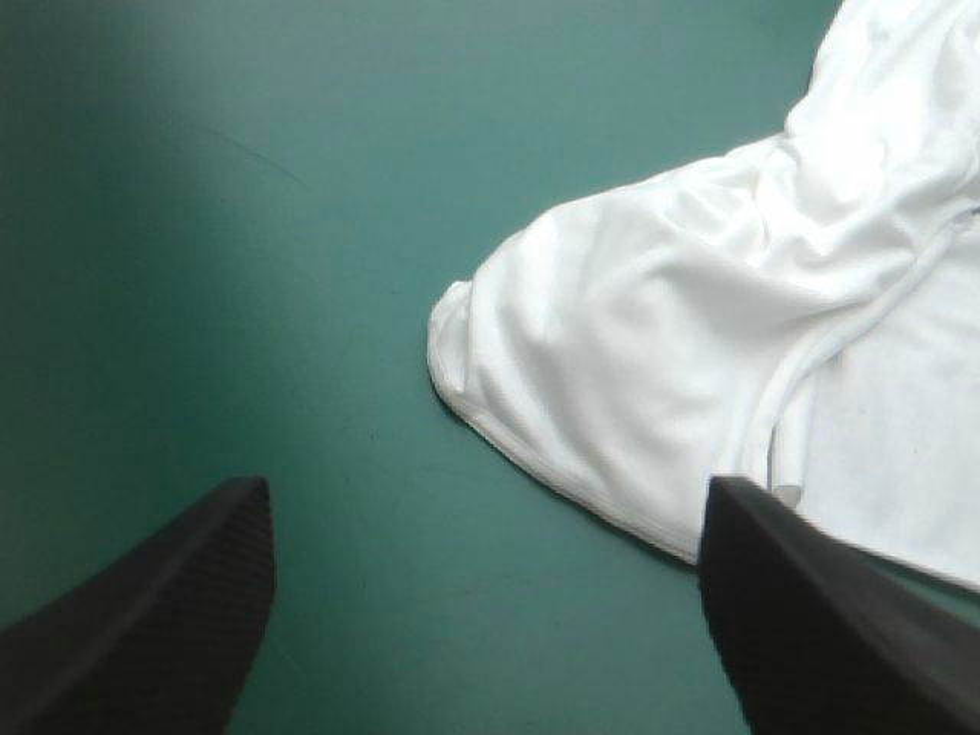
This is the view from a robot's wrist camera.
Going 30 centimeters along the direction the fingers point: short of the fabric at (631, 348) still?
no
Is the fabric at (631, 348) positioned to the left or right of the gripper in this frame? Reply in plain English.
Right, as far as I can tell.
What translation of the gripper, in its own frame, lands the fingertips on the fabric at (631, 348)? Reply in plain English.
Go 5.4 centimeters right, 3.3 centimeters down and 15.5 centimeters forward.
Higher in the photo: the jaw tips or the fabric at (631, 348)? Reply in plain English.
In the photo, the fabric at (631, 348) appears higher than the jaw tips.
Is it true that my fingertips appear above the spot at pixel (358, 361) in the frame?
No.
